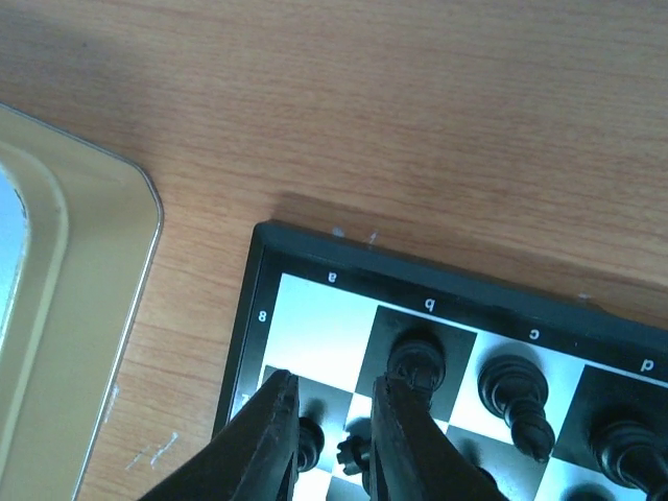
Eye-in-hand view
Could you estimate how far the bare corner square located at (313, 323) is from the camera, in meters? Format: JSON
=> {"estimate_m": 0.135}
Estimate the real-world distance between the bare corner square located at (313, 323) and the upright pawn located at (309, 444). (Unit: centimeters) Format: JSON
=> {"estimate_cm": 4.0}
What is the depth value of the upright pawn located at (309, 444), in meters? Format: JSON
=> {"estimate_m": 0.135}
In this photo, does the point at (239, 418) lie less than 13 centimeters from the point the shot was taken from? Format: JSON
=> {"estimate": true}
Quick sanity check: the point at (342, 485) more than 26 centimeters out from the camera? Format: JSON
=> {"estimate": false}
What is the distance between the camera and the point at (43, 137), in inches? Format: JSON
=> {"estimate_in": 5.7}
